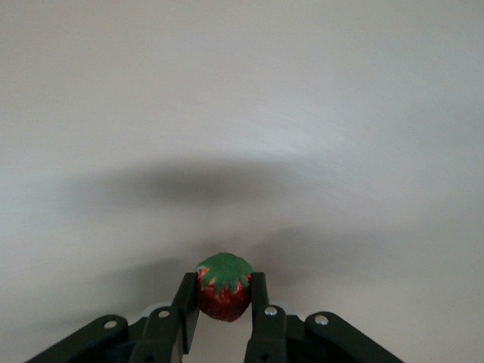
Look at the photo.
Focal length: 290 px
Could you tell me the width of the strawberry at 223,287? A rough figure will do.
25 millimeters
